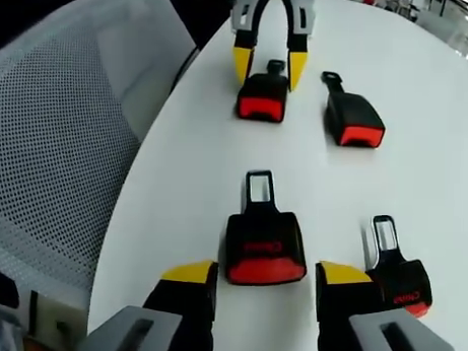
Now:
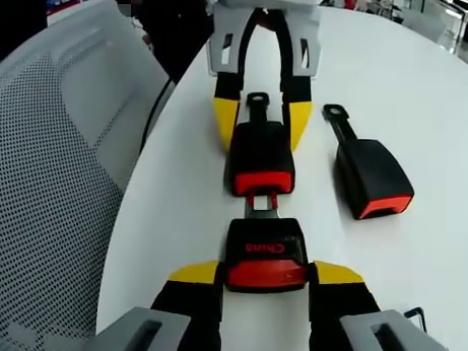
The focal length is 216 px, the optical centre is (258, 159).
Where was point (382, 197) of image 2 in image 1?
[357, 124]
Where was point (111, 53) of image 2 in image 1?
[148, 17]
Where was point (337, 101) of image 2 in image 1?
[334, 71]
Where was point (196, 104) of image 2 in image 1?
[216, 64]
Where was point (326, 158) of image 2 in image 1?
[319, 106]
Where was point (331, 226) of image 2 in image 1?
[317, 148]
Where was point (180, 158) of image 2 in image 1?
[202, 98]
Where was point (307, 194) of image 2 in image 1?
[300, 127]
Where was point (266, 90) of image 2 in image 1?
[276, 58]
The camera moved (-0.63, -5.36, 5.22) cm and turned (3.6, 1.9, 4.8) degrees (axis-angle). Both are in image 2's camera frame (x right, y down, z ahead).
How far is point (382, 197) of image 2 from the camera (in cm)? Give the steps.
In image 1: (357, 124)
Lens distortion: too large to triangulate
Depth by eye ≈ 13.5 cm
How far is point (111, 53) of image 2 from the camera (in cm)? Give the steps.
In image 1: (148, 17)
Lens distortion: too large to triangulate
Depth by eye ≈ 21.7 cm
